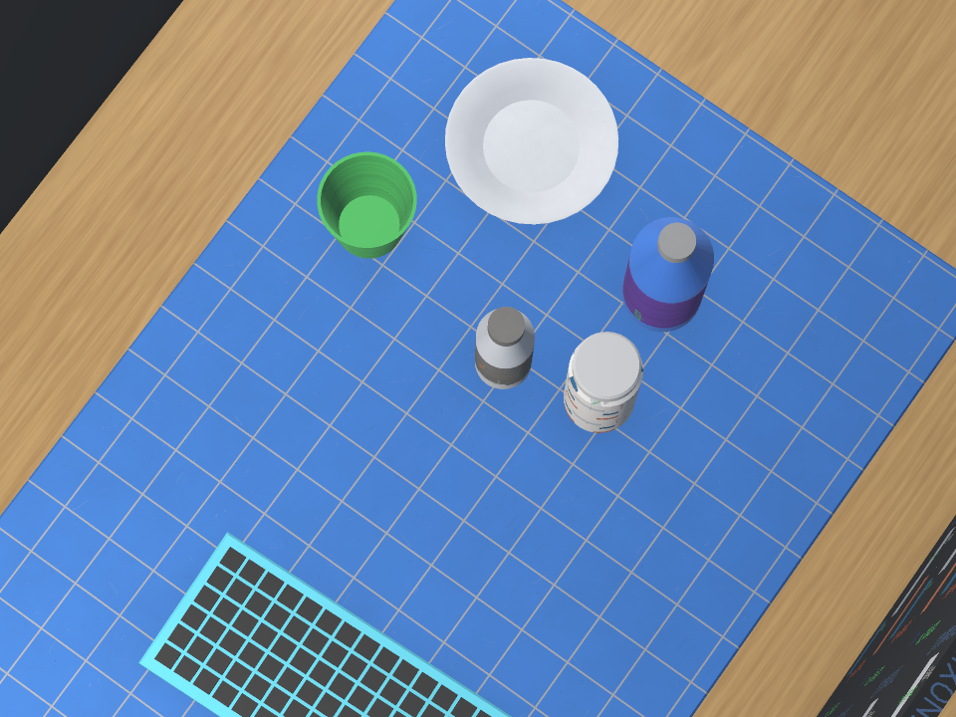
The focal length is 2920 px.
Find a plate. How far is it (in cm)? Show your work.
Pixel: (532, 140)
Edge pixels: (445, 140), (617, 140)
Apparent span = 617 - 445 = 172 px
True span ~ 14.7 cm
Distance from the camera = focal length * true span / apparent span = 2920 * 14.7 / 172 = 249.6 cm
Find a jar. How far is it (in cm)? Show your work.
Pixel: (602, 381)
Edge pixels: (567, 373), (637, 391)
Apparent span = sqrt((637 - 567)**2 + (391 - 373)**2) = 72 px
True span ~ 5.7 cm
Distance from the camera = focal length * true span / apparent span = 2920 * 5.7 / 72 = 231.2 cm
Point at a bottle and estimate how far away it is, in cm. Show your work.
Pixel: (667, 274)
Edge pixels: (629, 261), (705, 287)
Apparent span = sqrt((705 - 629)**2 + (287 - 261)**2) = 80 px
True span ~ 6.5 cm
Distance from the camera = focal length * true span / apparent span = 2920 * 6.5 / 80 = 237.2 cm
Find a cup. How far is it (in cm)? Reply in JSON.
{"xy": [366, 203], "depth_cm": 250.0}
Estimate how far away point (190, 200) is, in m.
3.205
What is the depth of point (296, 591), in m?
2.412
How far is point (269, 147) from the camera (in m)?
3.219
